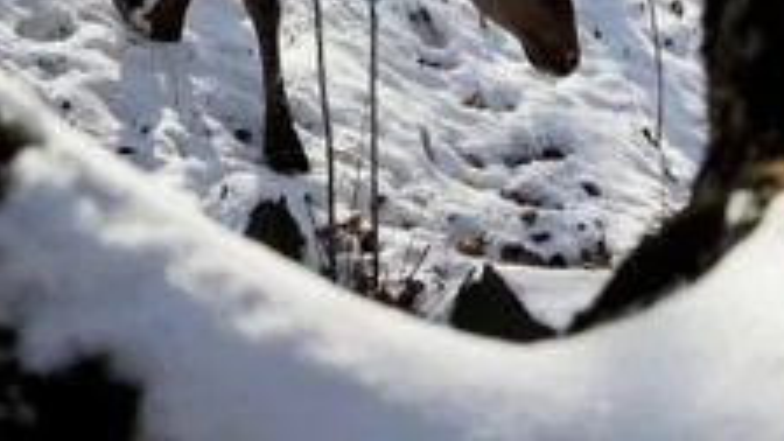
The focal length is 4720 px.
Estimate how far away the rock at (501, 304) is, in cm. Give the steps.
Opposite edges: (481, 267), (550, 338)
Physical size ≈ 17.5 cm
Apparent size = √((550 − 481)² + (338 − 267)²) = 99 px
Depth = focal length × physical size / apparent size = 4720 × 17.5 / 99 = 834.3 cm
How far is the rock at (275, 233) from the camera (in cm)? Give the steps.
Opposite edges: (247, 216), (306, 247)
Physical size ≈ 13.6 cm
Apparent size = √((306 − 247)² + (247 − 216)²) = 67 px
Depth = focal length × physical size / apparent size = 4720 × 13.6 / 67 = 958.1 cm
